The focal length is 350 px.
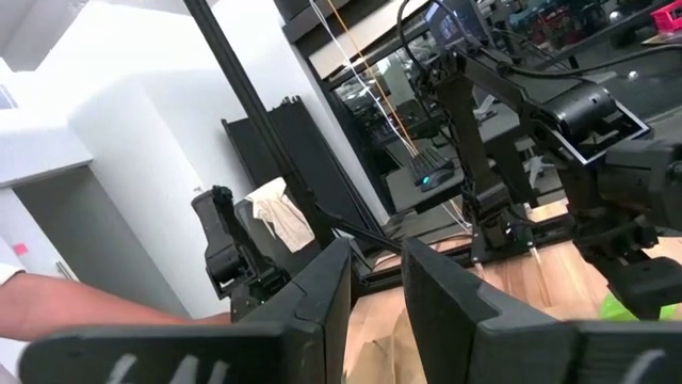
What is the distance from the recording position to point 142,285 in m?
3.511

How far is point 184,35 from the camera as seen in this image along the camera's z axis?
341.3cm

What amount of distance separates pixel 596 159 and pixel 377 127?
3.353m

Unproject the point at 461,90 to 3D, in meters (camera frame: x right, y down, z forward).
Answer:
(0.191, -0.170, 0.576)

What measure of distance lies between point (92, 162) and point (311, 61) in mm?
2435

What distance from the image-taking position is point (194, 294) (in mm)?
3562

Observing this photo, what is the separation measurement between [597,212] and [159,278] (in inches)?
160.41

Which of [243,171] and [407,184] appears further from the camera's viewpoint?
[243,171]

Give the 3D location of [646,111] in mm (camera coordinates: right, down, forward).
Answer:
(2444, -660, 2806)

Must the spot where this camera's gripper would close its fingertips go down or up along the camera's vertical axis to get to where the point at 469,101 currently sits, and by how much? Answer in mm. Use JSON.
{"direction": "up", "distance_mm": 173}

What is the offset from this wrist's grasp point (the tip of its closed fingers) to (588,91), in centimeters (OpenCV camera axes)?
(23.9, -12.3, 24.5)

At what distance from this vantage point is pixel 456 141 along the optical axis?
0.626 metres

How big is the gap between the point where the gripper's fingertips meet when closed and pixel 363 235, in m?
0.691

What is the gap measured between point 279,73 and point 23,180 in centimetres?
252.5

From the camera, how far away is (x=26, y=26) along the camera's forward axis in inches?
114.04

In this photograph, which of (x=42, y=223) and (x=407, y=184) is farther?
(x=42, y=223)

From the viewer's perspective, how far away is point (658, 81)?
9.134ft

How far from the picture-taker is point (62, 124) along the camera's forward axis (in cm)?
332.6

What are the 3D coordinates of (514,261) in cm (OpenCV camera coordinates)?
(32.4, 13.5, 67.0)

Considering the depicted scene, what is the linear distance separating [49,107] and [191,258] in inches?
78.18

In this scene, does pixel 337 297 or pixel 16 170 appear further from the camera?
pixel 16 170

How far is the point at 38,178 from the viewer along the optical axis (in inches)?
124.70

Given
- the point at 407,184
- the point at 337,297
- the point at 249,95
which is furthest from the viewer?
the point at 407,184

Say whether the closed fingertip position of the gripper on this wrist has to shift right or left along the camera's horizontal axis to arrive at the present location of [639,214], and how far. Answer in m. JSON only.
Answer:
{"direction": "right", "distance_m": 0.273}

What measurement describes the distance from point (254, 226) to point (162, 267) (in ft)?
7.050

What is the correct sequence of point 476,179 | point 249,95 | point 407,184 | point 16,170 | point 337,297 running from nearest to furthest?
point 337,297, point 476,179, point 249,95, point 407,184, point 16,170

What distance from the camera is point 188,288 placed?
3559 millimetres
